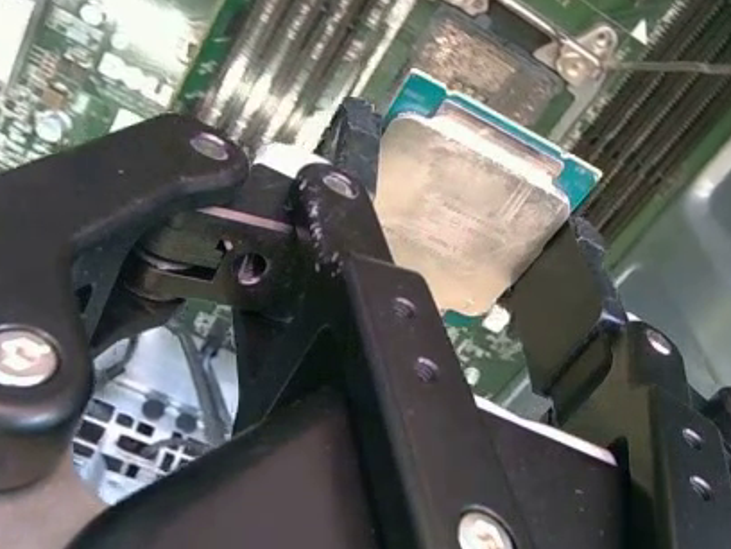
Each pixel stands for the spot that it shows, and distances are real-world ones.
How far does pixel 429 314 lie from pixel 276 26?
17.3 cm

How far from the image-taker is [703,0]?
0.221 m

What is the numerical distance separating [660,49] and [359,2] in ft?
0.339

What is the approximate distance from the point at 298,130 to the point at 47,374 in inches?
7.85

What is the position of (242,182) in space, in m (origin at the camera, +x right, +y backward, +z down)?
(-0.018, -0.105, -0.014)

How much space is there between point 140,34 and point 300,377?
0.186 m

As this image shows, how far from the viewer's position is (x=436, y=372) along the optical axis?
79 millimetres

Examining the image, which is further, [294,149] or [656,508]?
[294,149]

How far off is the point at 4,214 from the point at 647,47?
0.219m

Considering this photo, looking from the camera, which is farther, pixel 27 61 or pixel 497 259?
pixel 27 61

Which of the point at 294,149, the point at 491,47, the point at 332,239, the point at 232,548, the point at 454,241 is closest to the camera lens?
the point at 232,548

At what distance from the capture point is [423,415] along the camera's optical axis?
2.83 inches

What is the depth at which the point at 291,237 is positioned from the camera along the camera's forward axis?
10.6 centimetres

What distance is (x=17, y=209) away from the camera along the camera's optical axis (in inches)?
3.04

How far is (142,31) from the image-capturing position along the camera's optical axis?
23.9cm

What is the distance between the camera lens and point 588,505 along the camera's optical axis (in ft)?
0.269

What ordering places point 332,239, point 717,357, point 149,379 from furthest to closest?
point 149,379
point 717,357
point 332,239

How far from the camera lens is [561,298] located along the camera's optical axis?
0.136 m

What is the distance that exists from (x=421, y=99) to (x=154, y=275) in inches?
2.40

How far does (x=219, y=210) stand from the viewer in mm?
102

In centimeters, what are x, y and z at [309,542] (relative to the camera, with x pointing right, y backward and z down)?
(-0.5, -6.3, 2.3)

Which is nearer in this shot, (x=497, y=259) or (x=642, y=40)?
(x=497, y=259)

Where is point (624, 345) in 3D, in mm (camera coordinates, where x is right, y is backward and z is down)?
(42, -114, 12)
